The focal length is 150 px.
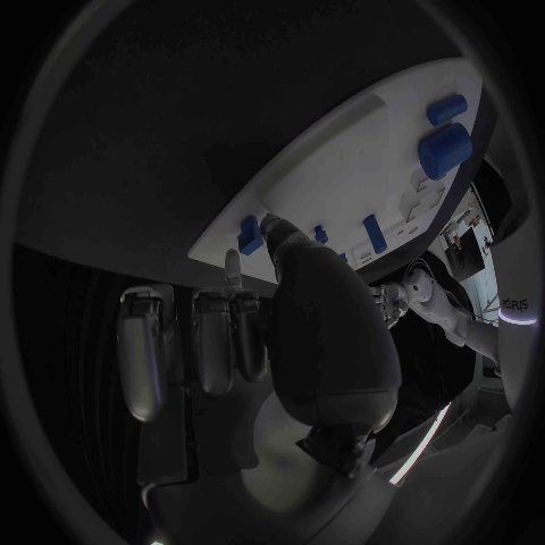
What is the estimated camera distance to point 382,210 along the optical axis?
0.153 metres

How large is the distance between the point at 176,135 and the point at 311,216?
12.5 cm

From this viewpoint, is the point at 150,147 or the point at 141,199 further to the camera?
the point at 141,199

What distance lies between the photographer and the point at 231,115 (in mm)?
76

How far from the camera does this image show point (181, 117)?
0.219 ft

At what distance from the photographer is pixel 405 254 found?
1.446ft

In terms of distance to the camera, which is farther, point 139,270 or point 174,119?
point 139,270

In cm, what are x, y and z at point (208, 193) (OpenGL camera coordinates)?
(-5.3, 5.4, -12.0)

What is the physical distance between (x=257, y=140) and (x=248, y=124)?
0.012 m

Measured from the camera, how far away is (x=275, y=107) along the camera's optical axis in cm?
7.6

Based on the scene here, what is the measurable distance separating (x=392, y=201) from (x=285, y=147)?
173 mm

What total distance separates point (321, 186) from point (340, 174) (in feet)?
0.056

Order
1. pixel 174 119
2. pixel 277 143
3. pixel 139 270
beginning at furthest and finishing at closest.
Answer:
pixel 139 270, pixel 277 143, pixel 174 119

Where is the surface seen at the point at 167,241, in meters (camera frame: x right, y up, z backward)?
(-0.117, 0.028, -0.151)

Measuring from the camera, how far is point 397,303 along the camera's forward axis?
35.7cm

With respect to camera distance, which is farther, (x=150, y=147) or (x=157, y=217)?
(x=157, y=217)

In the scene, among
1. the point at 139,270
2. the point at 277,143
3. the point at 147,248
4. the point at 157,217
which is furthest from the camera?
the point at 139,270

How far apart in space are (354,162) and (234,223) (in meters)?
0.117

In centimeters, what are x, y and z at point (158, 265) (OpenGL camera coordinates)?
(-15.6, 0.7, -18.2)

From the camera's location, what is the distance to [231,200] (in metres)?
0.132

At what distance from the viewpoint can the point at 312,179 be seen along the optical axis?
105 mm

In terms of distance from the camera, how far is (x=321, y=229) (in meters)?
0.153

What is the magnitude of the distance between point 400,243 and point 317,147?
365 millimetres
